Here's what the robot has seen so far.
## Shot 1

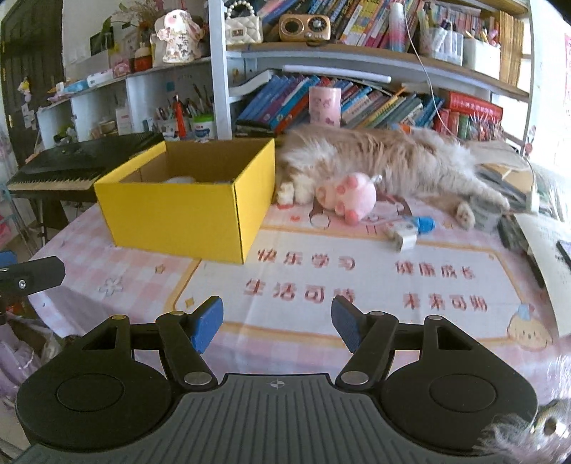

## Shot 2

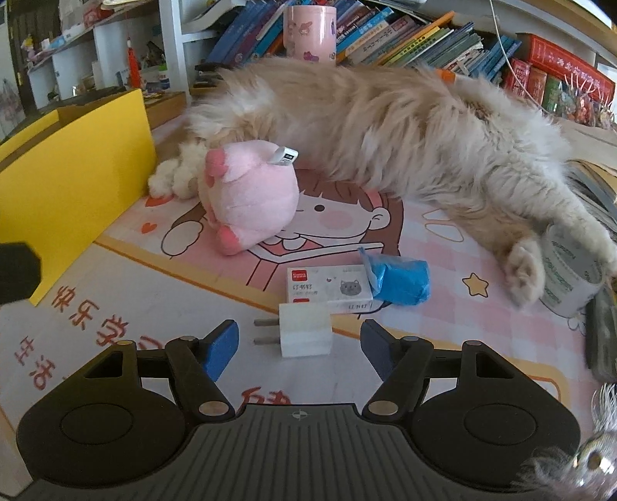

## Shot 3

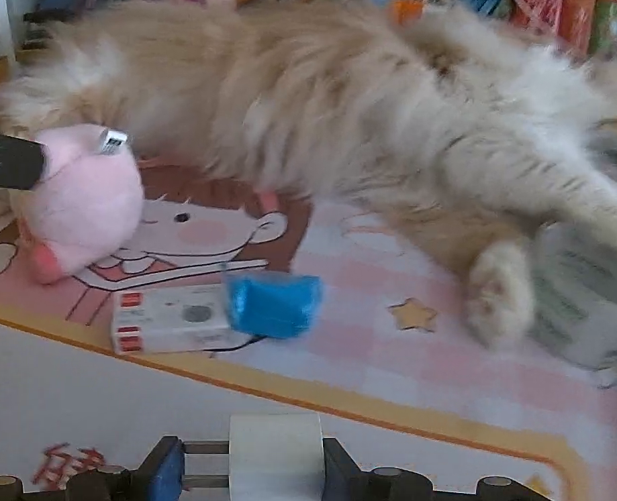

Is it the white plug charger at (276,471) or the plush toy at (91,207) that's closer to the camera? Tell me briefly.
The white plug charger is closest.
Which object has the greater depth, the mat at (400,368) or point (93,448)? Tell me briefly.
The mat at (400,368) is the farther one.
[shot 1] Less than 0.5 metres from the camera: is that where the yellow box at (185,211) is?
yes
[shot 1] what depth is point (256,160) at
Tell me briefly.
Its depth is about 0.357 metres.
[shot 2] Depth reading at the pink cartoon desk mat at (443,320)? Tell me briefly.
Estimated at 0.175 metres.
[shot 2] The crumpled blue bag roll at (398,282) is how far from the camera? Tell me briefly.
Close to 0.173 metres.
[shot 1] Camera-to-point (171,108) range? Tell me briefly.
0.894 metres or so.
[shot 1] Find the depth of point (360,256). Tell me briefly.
It's about 0.359 metres away.
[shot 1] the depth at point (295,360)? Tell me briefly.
0.236 metres from the camera.
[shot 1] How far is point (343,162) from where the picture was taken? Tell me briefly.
0.514 metres from the camera.
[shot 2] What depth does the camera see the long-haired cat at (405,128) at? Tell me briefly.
I'd estimate 0.235 metres.
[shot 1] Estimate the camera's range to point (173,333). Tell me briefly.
Point (173,333) sits about 0.078 metres away.
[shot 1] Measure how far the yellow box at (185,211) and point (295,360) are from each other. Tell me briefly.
About 0.213 metres, straight-line.
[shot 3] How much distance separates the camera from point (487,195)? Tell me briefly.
0.287 metres.
